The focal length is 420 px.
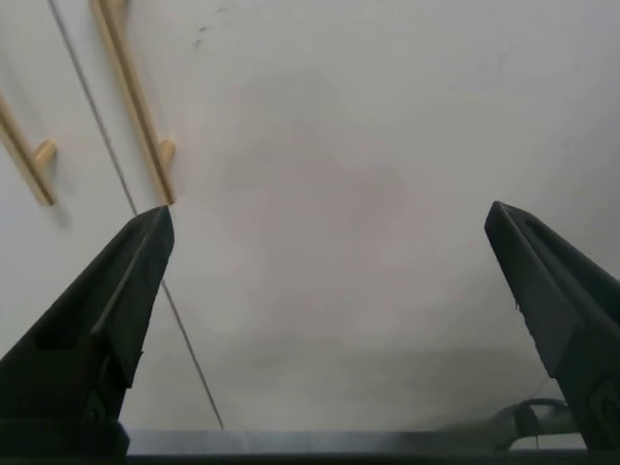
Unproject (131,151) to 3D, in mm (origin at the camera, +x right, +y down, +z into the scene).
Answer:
(-106, -48, 243)

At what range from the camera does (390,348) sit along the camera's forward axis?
0.423 meters

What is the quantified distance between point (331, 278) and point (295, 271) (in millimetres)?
31

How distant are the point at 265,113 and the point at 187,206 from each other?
8.7 cm

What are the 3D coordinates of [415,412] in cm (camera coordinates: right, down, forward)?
(14.2, 24.3, 55.9)

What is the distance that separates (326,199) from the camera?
0.905ft

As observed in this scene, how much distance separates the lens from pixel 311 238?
30.2cm

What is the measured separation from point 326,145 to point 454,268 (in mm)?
159

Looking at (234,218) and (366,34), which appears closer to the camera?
(366,34)

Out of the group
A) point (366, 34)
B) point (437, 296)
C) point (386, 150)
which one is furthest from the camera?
point (437, 296)

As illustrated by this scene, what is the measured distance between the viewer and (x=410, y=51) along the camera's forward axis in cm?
20.7

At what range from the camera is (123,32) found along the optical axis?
7.67 inches

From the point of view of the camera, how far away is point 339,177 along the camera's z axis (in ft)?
0.863

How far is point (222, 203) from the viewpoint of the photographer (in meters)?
0.275

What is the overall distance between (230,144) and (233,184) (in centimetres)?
3.0

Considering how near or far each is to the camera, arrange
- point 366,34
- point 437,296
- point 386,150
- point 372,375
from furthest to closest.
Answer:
point 372,375 → point 437,296 → point 386,150 → point 366,34

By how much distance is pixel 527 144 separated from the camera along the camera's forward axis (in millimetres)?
251

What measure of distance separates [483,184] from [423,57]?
0.100m

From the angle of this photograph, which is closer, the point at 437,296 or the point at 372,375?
the point at 437,296

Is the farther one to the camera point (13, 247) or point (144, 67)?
point (13, 247)

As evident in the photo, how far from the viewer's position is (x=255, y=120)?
232mm

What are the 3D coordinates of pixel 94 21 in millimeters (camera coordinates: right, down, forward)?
(-100, -99, 190)
